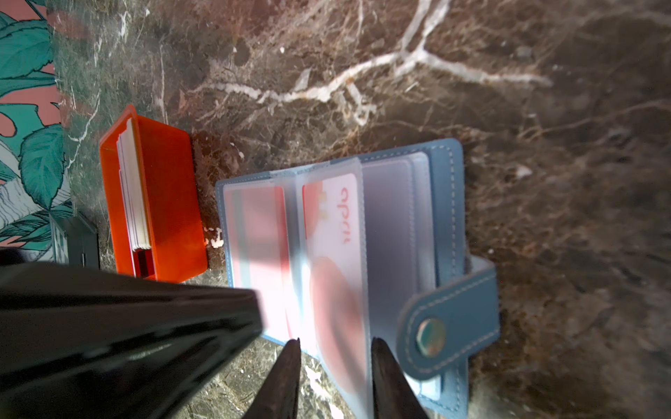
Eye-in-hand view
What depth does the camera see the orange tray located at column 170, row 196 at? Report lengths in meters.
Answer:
about 0.178 meters
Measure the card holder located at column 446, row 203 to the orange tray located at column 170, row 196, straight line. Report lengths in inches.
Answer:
about 7.4 inches
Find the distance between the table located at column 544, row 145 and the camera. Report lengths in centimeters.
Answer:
about 7.7 centimeters
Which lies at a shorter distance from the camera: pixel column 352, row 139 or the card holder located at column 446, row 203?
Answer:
the card holder located at column 446, row 203
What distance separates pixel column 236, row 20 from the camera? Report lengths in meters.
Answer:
about 0.155 meters
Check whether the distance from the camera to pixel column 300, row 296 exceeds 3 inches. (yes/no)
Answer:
yes
